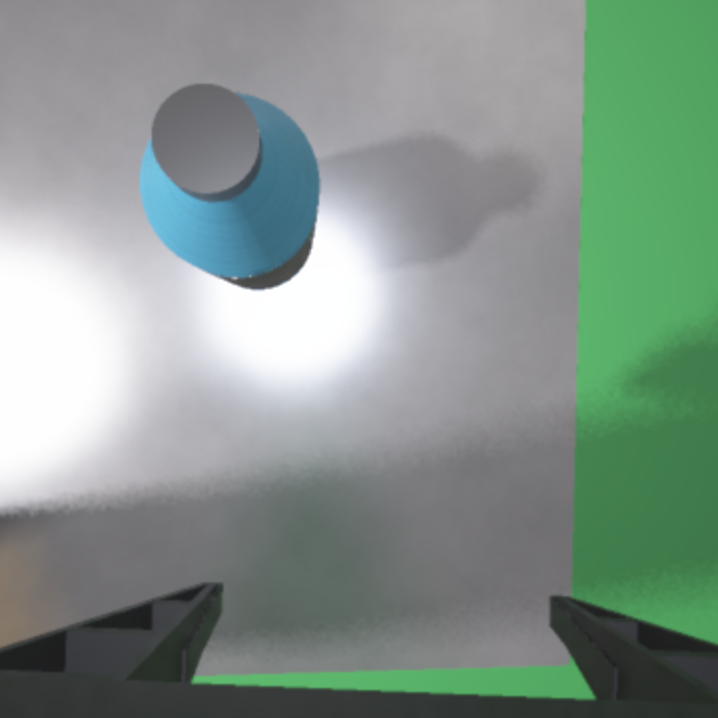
For alignment with the bottle located at column 220, row 168, how should the TCP move sideways and vertically in the tool frame (centimetres)? left: 4.2 cm; up: 10.1 cm
How big a vertical shift, in the tool frame, aims the gripper at pixel column 607, row 359 (centimetres)? up: 4.9 cm
Pixel column 607, row 359, left of the hand or right of it? right
If I wanted my jaws lined up with pixel column 559, row 645, how far would I slide sideways (centimetres)? right: 12.7 cm
tcp to the bottle located at column 220, row 168 along the approach axis, how far
(Unit: centimetres) 5.1 cm
